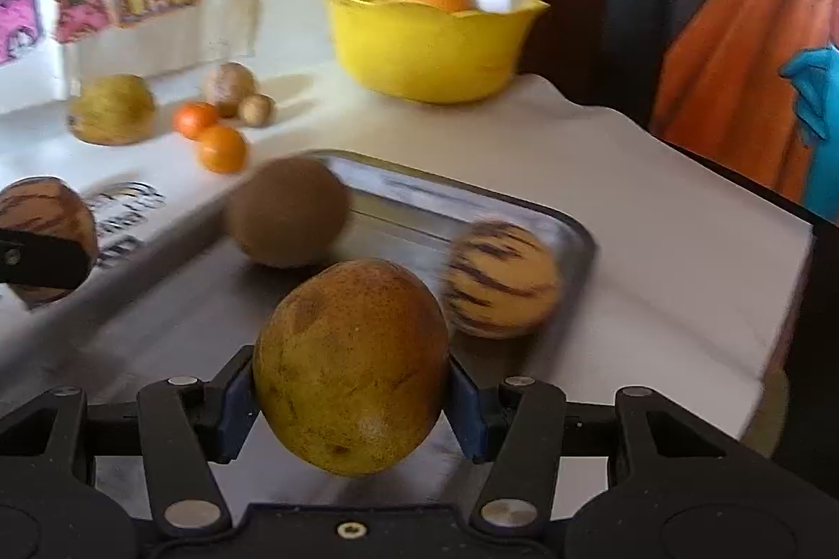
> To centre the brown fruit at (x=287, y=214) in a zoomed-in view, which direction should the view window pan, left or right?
Left
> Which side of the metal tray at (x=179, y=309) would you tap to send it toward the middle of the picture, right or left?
Left
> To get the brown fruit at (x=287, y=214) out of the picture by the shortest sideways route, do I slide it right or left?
Left
